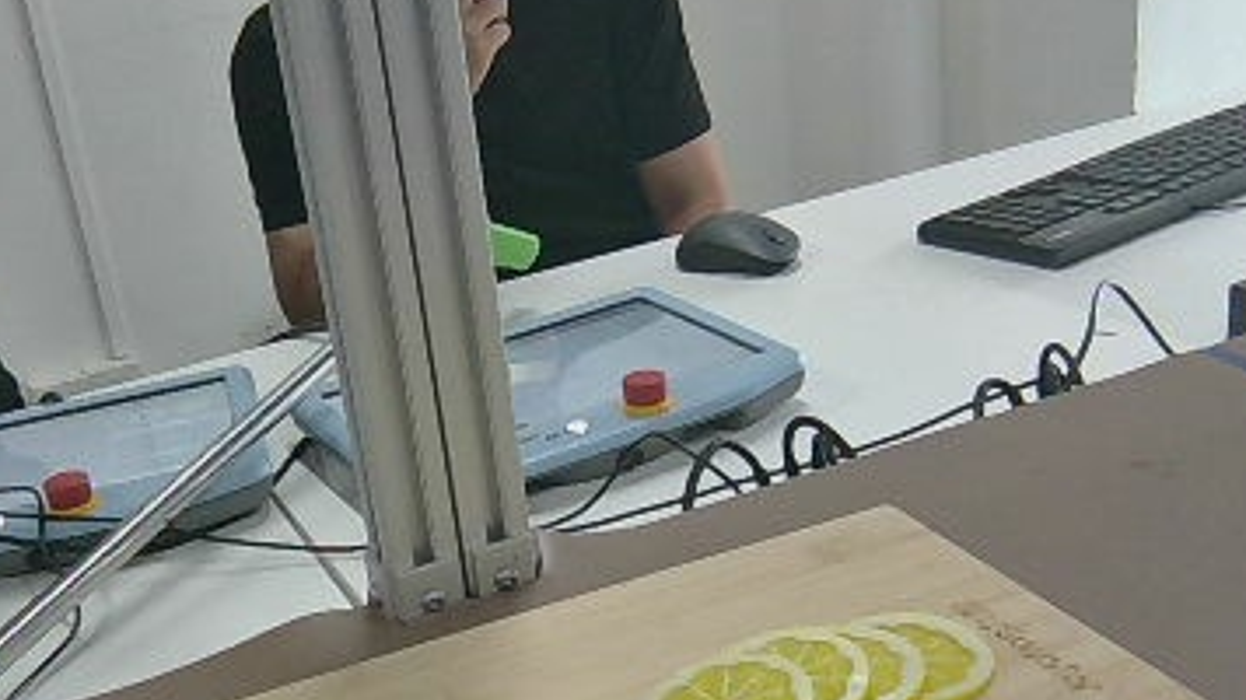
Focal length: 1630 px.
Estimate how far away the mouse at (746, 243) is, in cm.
132.1
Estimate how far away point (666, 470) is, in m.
0.995
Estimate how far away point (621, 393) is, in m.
1.017
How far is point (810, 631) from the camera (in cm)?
55.7
